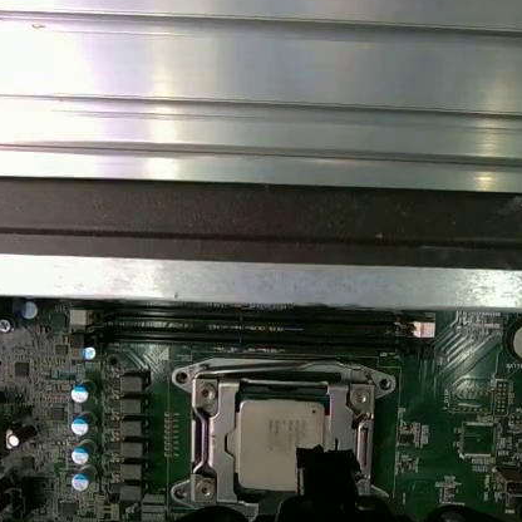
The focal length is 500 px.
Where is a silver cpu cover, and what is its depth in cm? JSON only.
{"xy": [260, 410], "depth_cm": 22.3}
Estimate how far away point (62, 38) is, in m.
0.24
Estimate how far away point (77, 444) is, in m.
0.23
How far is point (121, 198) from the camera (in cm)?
7.4
